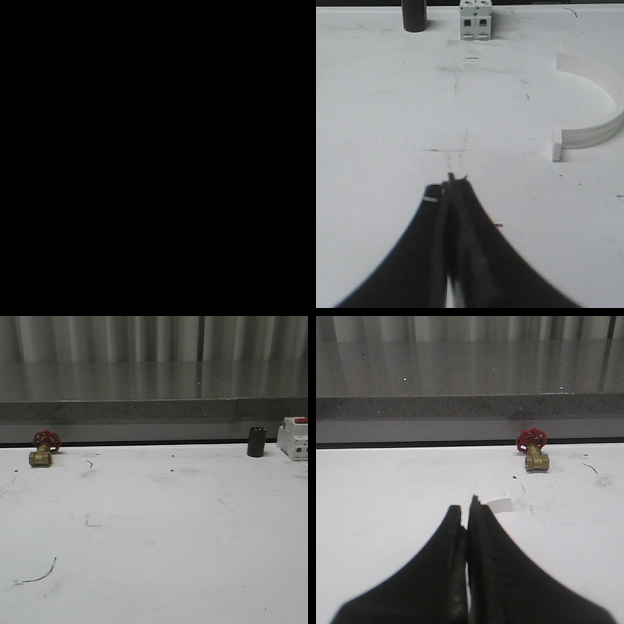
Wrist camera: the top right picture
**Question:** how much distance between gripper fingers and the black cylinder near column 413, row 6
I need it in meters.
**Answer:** From the end effector fingertips to the black cylinder near column 413, row 6 it is 0.39 meters.

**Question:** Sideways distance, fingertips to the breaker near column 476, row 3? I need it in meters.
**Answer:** Compared with the fingertips, the breaker near column 476, row 3 sits off to the side by 0.03 meters right.

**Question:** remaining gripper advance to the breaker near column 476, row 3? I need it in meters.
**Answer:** The approach-axis offset between the TCP and the breaker near column 476, row 3 is 0.37 meters.

